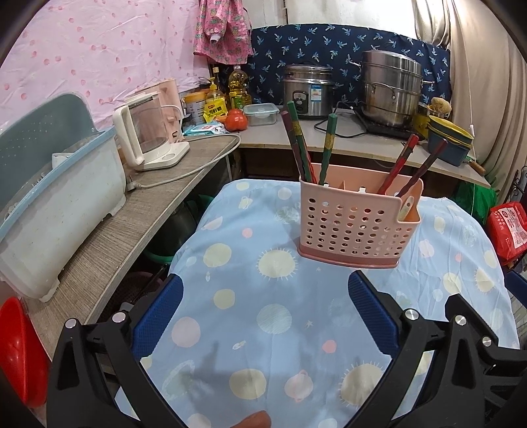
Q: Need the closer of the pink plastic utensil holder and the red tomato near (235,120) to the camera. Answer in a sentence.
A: The pink plastic utensil holder sits closer.
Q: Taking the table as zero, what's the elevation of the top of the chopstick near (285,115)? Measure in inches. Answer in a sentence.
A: It reaches 9.2 in.
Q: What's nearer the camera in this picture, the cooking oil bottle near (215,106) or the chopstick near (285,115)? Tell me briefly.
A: Closer: the chopstick
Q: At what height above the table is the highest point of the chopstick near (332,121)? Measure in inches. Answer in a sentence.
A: It reaches 9.3 in.
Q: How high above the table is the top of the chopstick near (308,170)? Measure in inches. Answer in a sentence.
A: It reaches 9.4 in.
